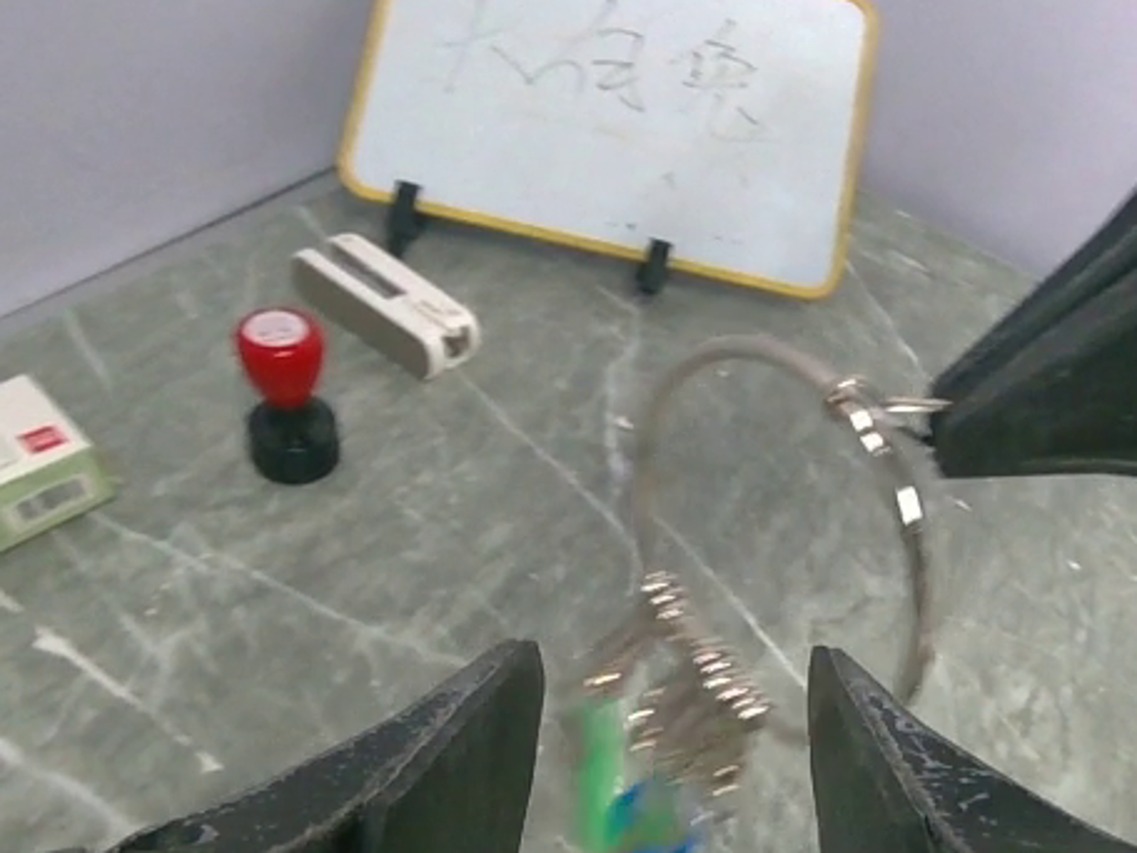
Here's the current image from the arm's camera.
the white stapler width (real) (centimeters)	4.4
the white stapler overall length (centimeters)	10.3
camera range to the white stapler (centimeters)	49.9
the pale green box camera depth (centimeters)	37.5
